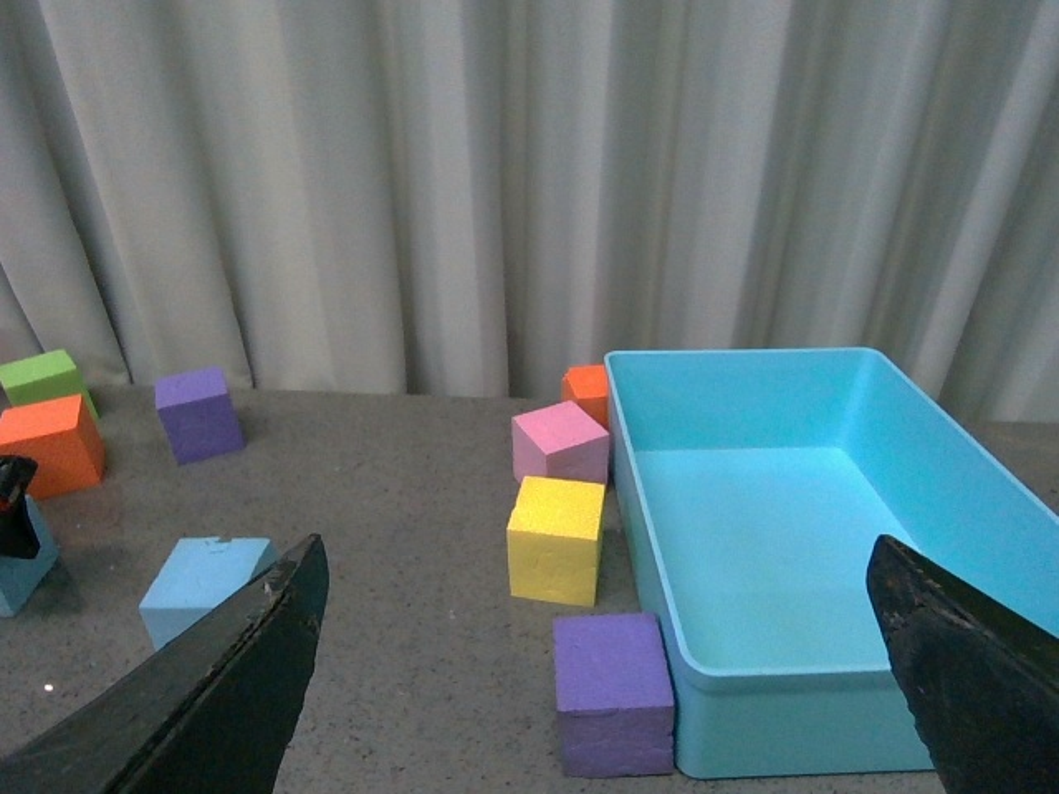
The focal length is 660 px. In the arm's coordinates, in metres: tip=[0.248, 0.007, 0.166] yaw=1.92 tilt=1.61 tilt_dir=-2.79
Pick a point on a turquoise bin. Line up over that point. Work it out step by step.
Turquoise bin: at (795, 728)
Spot straight below the gripper: below the image
Gap right in the image ≈ 0.113 m
Gap up in the image ≈ 0.128 m
Image right, in the arm's axes = (cos(yaw), sin(yaw)) = (cos(1.92), sin(1.92)) = (-0.342, 0.940)
Image up, in the arm's axes = (-sin(yaw), cos(yaw)) = (-0.940, -0.342)
Move = gap right × image right + gap up × image up = 0.113 × (-0.342, 0.940) + 0.128 × (-0.940, -0.342) = (-0.159, 0.062) m
New position = tip + move = (0.248, 0.007) + (-0.159, 0.062) = (0.089, 0.069) m
Length of the move = √((-0.159)² + 0.062²) = 0.171 m
Lined up before moving (within 0.02 m)? 0.171 ≥ 0.02, so no
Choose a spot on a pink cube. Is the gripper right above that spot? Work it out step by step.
Pink cube: at (561, 444)
Spot straight below the gripper: below the image
Gap right in the image ≈ 0.008 m
Gap up in the image ≈ 0.360 m
Image right, in the arm's axes = (cos(yaw), sin(yaw)) = (cos(1.92), sin(1.92)) = (-0.342, 0.940)
Image up, in the arm's axes = (-sin(yaw), cos(yaw)) = (-0.940, -0.342)
Move = gap right × image right + gap up × image up = 0.008 × (-0.342, 0.940) + 0.360 × (-0.940, -0.342) = (-0.341, -0.116) m
New position = tip + move = (0.248, 0.007) + (-0.341, -0.116) = (-0.093, -0.109) m
Length of the move = √((-0.341)² + (-0.116)²) = 0.360 m
Lined up (within 0.02 m)? 0.360 ≥ 0.02, so no
